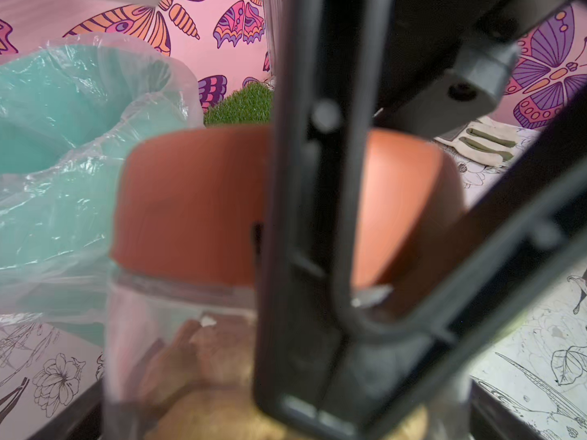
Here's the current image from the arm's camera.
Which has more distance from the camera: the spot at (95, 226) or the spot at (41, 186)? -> the spot at (95, 226)
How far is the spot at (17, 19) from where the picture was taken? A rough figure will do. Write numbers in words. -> three hundred twenty-nine millimetres
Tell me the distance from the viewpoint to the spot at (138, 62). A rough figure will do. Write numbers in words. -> two hundred thirty-seven millimetres
